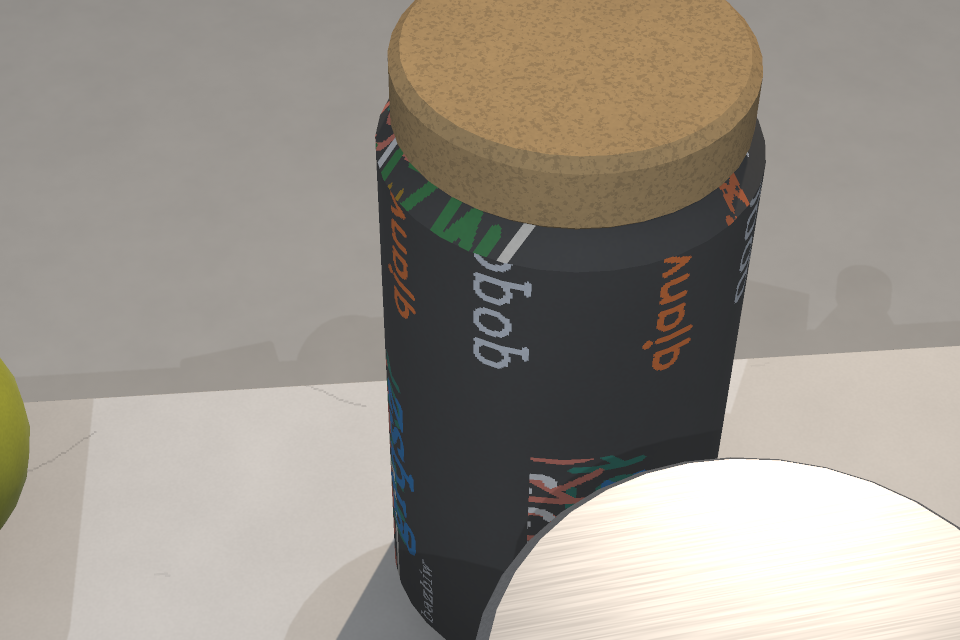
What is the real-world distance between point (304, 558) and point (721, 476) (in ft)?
0.514

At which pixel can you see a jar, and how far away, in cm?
(555, 264), 26.9 cm

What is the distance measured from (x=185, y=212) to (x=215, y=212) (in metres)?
0.030

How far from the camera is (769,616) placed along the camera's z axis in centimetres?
22.6

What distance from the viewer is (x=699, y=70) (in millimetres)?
274

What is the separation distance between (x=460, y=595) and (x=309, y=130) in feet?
4.922

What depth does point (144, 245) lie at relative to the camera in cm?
167.6

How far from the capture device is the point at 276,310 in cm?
161.2

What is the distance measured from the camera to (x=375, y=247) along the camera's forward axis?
1.676 meters

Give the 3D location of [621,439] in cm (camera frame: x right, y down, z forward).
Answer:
(2.5, 2.1, 30.0)

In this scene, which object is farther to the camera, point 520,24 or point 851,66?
point 851,66

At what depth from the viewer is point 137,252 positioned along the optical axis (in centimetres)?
166.8

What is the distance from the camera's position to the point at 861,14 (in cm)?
196.8

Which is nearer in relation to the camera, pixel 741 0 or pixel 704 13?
pixel 704 13

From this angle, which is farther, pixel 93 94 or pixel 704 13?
pixel 93 94

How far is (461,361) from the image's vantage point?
0.957ft

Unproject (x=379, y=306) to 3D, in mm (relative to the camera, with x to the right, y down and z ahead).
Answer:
(-97, -13, 1616)

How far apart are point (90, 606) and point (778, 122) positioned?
1.536m
